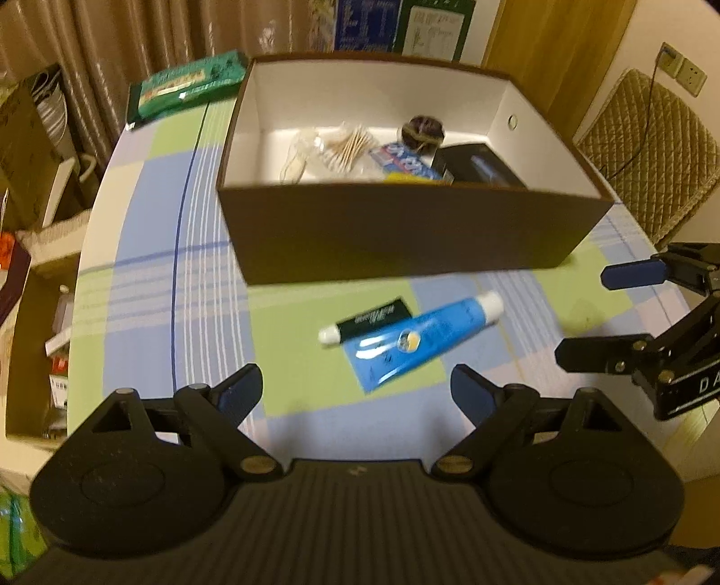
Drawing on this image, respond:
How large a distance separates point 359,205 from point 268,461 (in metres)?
0.173

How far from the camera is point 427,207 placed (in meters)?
0.218

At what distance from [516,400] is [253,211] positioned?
0.180 metres

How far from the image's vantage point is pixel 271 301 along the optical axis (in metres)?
0.276

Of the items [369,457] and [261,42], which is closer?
[369,457]

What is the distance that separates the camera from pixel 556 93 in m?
0.729

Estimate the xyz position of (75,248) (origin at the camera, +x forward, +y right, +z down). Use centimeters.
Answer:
(56.1, -64.7, -9.2)

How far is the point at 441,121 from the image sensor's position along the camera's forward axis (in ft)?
1.337

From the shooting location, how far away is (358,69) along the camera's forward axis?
1.081 feet

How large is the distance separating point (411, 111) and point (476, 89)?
93 mm

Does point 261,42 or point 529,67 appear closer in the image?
point 529,67

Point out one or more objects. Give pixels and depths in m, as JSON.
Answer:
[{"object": "tabletop", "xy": [149, 251], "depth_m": 0.285}, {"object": "brown cardboard box", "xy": [405, 234], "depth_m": 0.242}]

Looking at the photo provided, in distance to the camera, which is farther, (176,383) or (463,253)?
(463,253)

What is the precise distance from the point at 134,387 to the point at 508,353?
0.317 m

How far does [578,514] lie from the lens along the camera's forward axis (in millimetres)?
39

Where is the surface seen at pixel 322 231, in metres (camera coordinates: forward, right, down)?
(0.227, -0.024, -0.039)

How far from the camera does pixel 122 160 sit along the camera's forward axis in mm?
346

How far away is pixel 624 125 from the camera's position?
0.631 metres
